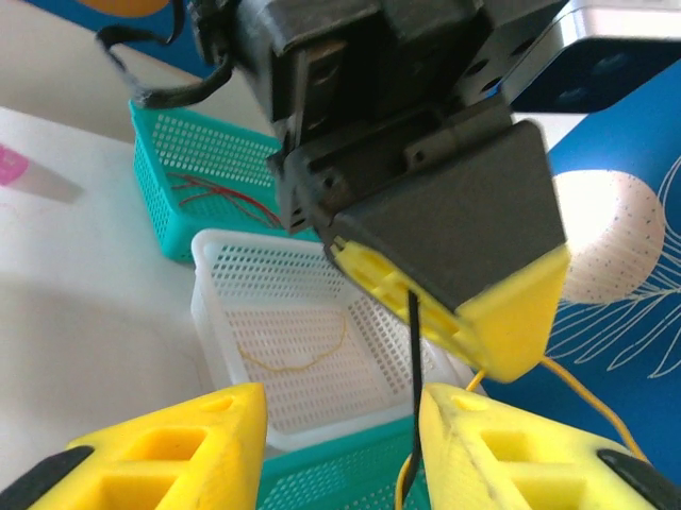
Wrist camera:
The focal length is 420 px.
Q1. Of the spot at <122, 116> and the white basket at <229, 271>, which sits deeper in the scene? Answer in a sentence.
A1. Looking at the spot at <122, 116> and the white basket at <229, 271>, the one further back is the spot at <122, 116>.

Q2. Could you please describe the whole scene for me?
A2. Robot grippers with yellow fingertips are working above perforated plastic baskets on a pale surface, with thin cables in and around them. A blue patterned cloth with pale round shapes and line drawings lies to the right.

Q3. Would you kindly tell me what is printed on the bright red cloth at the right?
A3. The cloth is blue, not red.

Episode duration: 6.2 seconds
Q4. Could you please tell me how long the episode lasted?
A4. 6.2 seconds

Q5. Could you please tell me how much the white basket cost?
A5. I'm sorry, the photo doesn't show what the basket cost.

